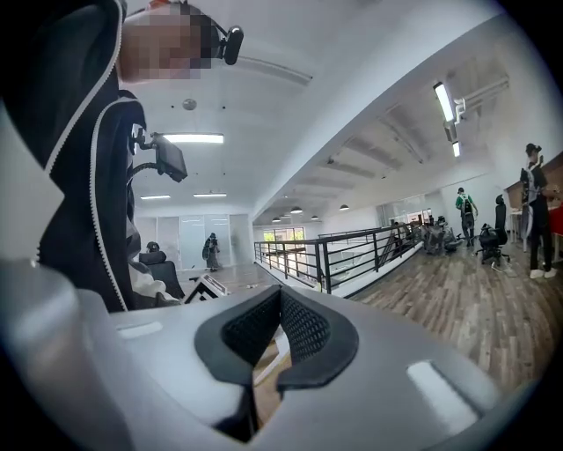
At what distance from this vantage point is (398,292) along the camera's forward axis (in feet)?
4.956

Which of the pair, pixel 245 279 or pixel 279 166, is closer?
pixel 279 166

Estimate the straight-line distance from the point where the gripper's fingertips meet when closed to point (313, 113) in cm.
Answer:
222.4

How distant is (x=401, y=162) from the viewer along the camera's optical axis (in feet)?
13.687

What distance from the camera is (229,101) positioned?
1.902m

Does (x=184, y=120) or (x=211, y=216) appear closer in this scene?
(x=184, y=120)

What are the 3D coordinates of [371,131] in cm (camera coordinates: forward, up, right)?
(280.1, 235.7, 239.9)

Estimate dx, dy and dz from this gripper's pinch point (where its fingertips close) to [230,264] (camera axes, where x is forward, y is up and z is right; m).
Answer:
(5.249, -1.900, -2.214)

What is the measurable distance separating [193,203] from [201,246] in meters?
1.822

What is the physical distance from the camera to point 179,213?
4.813m

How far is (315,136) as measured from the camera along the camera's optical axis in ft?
5.280

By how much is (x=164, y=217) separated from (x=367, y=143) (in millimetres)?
8038

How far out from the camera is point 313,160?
5.908ft

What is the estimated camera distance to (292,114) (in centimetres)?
214.0

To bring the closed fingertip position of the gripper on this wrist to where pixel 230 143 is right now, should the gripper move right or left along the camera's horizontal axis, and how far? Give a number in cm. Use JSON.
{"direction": "left", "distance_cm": 135.9}

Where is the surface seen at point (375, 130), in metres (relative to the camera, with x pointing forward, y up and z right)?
(2.735, 2.361, 2.472)

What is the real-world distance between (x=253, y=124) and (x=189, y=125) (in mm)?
1441

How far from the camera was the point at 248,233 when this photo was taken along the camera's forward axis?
5.841m

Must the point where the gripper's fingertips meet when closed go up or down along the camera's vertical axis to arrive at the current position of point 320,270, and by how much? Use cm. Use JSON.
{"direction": "down", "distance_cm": 68.2}

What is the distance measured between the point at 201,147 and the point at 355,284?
15.569 ft

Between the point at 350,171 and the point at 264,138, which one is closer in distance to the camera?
the point at 264,138

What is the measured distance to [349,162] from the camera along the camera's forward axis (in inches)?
180.08

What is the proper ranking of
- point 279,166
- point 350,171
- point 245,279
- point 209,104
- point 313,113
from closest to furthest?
point 313,113, point 209,104, point 279,166, point 245,279, point 350,171

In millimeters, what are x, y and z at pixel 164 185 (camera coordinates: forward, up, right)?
(4431, 1424, -4938)

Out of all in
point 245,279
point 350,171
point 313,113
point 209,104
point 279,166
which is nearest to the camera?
point 313,113

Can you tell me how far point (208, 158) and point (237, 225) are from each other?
308.3 centimetres

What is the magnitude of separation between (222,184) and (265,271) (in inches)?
159.14
